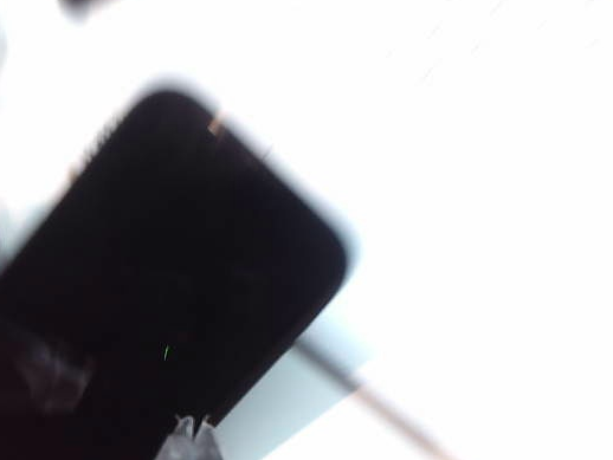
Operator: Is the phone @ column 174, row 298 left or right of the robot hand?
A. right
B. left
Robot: B
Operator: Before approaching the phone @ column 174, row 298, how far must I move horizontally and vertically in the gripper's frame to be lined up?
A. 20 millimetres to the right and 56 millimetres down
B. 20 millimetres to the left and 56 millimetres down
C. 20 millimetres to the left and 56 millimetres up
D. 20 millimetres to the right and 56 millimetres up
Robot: B
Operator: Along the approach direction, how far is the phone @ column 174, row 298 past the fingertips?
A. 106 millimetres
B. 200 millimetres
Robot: A
